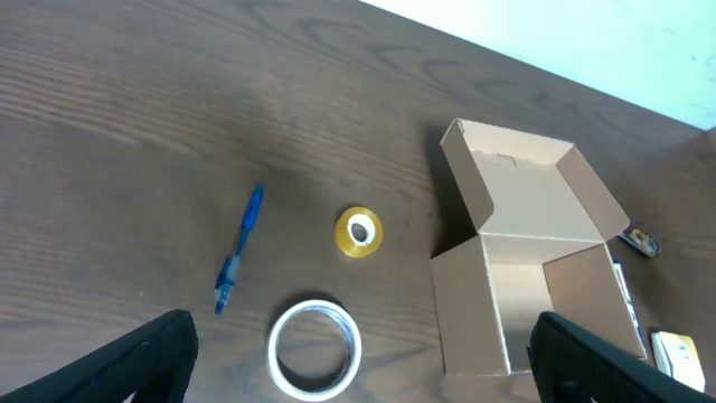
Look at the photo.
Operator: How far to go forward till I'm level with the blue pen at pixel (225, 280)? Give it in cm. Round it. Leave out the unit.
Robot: 21
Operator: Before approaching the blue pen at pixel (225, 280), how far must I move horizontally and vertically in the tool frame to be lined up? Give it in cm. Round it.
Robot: left by 13 / down by 15
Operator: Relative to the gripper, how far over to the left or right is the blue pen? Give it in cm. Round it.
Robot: left by 13
